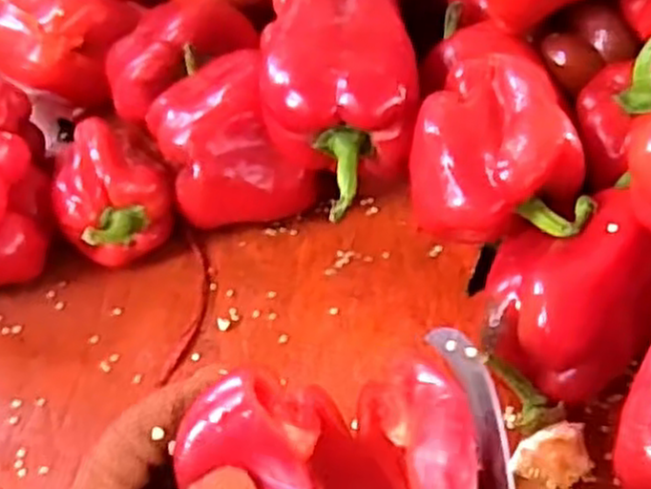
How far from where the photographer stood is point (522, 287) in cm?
36.1

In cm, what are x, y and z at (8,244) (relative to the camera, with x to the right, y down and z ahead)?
(-18.0, 0.1, 44.3)

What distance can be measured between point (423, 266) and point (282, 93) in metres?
0.132

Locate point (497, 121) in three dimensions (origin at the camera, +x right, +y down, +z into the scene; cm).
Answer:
(8.4, -5.8, 37.3)

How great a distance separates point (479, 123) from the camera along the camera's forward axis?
373mm

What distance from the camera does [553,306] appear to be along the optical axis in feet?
1.152

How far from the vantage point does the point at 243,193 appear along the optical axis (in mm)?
445

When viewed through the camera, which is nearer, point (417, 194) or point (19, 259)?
point (417, 194)

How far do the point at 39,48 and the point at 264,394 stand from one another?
0.355 meters

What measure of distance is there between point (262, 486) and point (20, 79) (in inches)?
14.86

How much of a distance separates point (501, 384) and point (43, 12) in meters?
0.390

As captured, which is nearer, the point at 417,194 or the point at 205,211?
the point at 417,194

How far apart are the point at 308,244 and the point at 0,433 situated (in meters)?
0.204

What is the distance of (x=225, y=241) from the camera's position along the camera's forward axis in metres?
0.489

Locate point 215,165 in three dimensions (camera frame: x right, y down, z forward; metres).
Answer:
(-0.062, -0.043, 0.442)

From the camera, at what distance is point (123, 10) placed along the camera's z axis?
577mm

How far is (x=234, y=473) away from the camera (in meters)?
0.270

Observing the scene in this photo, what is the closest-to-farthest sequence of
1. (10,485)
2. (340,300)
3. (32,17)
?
(10,485) < (340,300) < (32,17)

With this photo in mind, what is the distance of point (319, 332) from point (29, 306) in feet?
0.590

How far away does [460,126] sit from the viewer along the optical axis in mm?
374

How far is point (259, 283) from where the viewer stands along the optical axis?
46.4cm

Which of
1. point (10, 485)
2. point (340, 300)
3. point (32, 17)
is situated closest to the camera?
point (10, 485)

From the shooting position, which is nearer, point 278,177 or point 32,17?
point 278,177
